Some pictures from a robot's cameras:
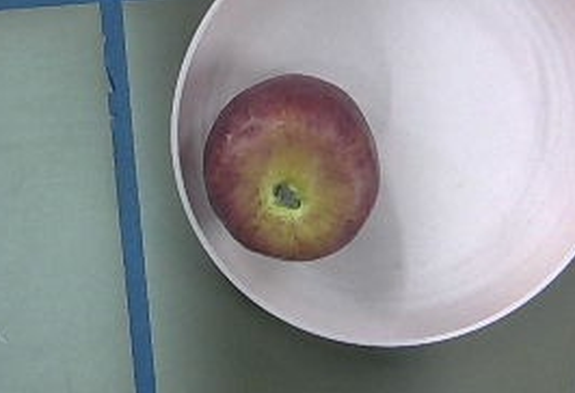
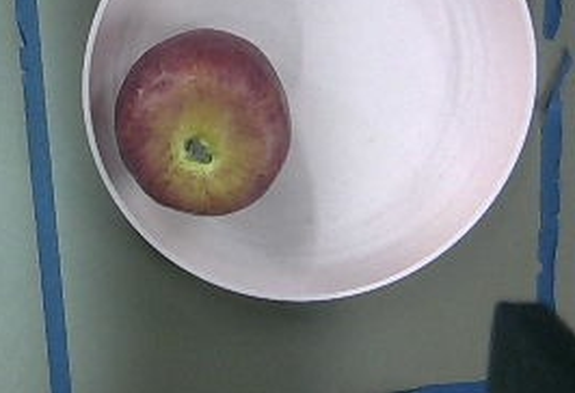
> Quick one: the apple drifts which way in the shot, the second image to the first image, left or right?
Right
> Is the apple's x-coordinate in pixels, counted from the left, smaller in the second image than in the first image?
Yes
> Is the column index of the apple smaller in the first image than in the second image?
No
